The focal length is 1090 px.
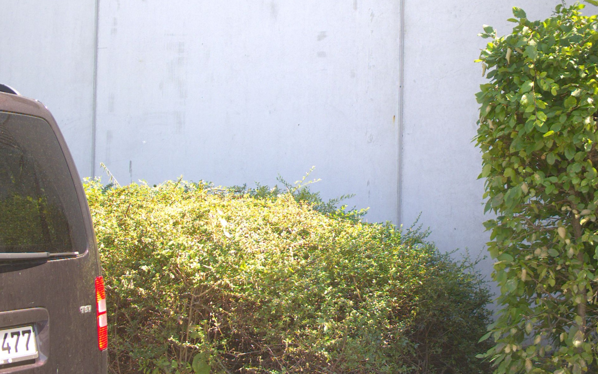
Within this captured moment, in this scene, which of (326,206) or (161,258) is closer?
(161,258)

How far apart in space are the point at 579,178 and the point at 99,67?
17.9 feet

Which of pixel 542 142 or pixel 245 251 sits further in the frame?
pixel 245 251

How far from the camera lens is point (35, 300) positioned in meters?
4.10

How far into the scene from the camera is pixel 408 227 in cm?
739

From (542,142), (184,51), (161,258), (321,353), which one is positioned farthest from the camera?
(184,51)

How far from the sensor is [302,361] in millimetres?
4846

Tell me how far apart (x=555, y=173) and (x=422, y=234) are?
282 cm

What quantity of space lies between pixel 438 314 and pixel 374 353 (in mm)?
918

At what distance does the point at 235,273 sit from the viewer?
5.07m

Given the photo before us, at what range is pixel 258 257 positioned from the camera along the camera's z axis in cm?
520

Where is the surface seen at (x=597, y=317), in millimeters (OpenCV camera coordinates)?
(1222, 529, 4450)

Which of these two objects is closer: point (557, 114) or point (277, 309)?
point (557, 114)

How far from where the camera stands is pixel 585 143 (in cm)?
432

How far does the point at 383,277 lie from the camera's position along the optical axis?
17.1 ft

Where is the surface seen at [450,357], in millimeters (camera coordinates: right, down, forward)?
(810, 903, 5820)

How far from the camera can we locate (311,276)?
17.3 feet

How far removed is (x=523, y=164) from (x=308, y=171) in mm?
3520

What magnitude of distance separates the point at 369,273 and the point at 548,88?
1347 mm

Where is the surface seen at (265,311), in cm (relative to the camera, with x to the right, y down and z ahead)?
(-16, 57, 499)

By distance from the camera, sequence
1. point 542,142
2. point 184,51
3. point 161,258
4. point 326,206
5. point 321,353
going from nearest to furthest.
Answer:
point 542,142, point 321,353, point 161,258, point 326,206, point 184,51

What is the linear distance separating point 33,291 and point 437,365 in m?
2.53

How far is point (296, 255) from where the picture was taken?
525 centimetres
